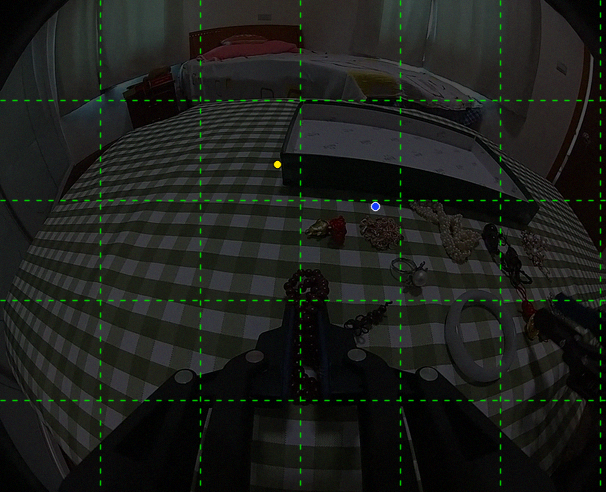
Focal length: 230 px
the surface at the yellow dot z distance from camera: 241 millimeters
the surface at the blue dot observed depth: 201 millimeters
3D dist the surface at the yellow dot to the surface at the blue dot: 117 millimeters
